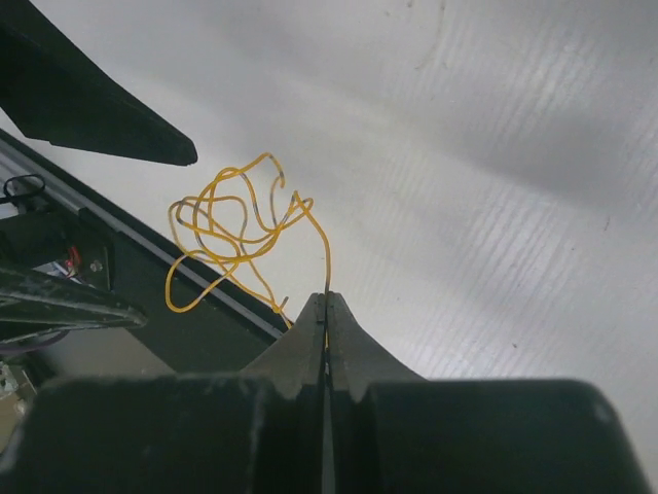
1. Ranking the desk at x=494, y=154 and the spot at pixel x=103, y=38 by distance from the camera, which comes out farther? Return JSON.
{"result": "spot at pixel x=103, y=38"}
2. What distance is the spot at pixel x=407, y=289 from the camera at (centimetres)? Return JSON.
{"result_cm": 25.4}
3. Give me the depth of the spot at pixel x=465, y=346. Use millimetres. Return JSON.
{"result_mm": 246}
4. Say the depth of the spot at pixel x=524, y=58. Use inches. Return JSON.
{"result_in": 7.0}
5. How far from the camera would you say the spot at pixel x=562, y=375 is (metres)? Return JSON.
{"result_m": 0.218}
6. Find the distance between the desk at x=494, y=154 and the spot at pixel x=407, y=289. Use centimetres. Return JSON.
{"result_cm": 9.7}
